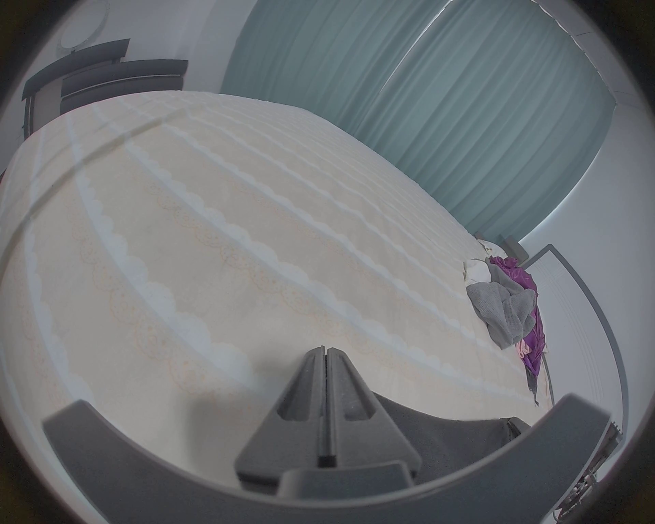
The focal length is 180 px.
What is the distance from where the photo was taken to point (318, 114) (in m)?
1.187

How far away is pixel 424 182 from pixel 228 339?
1529 millimetres

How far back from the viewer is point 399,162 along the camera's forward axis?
3.909 feet

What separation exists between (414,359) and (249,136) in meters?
0.405

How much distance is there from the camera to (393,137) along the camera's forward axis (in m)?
1.097

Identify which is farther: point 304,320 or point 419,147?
point 419,147

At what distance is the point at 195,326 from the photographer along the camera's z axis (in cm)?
8.3

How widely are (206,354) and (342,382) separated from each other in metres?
0.073

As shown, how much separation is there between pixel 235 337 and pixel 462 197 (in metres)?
1.624

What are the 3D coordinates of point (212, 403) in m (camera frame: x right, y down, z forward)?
(-0.058, 0.071, 0.064)

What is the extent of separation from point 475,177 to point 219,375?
5.428ft

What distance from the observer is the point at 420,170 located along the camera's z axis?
1161 mm

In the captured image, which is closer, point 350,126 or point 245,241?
point 245,241

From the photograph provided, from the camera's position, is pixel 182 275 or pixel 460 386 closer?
pixel 182 275

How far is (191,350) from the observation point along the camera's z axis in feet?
0.245

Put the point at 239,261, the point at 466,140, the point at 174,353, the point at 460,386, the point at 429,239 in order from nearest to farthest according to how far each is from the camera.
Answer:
the point at 174,353, the point at 239,261, the point at 460,386, the point at 429,239, the point at 466,140

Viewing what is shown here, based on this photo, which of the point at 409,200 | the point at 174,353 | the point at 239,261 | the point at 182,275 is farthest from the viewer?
the point at 409,200

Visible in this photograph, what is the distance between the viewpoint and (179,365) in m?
0.067

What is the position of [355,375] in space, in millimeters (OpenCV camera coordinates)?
(12, 50, 70)

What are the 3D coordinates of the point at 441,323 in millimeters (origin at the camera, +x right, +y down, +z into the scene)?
(145, 78, 194)

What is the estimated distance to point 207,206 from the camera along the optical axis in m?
0.135

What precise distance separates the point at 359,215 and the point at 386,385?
8.45 inches

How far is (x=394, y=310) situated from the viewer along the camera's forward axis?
16.8cm
